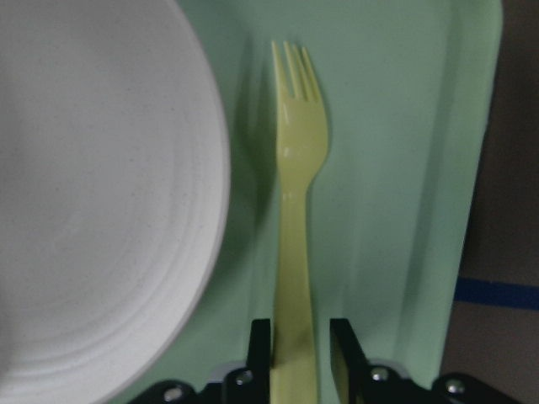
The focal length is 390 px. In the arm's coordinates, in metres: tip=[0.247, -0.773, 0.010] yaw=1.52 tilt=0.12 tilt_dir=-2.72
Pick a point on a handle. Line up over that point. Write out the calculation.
Handle: pixel (297, 345)
Spot straight below the gripper: (300, 342)
Error right in the picture: about -0.001 m
Error up in the picture: about -0.001 m
Picture right, in the arm's axes = (cos(yaw), sin(yaw)) = (cos(1.52), sin(1.52)) = (0.051, 0.999)
Picture up, in the arm's axes = (-sin(yaw), cos(yaw)) = (-0.999, 0.051)
Move = error right * picture right + error up * picture up = -0.001 * (0.051, 0.999) + (-0.001) * (-0.999, 0.051) = (0.001, -0.001) m
Goal = tip + move = (0.247, -0.773) + (0.001, -0.001) = (0.248, -0.774) m
Distance to move = sqrt(0.001^2 + (-0.001)^2) = 0.001 m
Lined up before the move (within 0.02 m)? 0.001 < 0.02, so yes
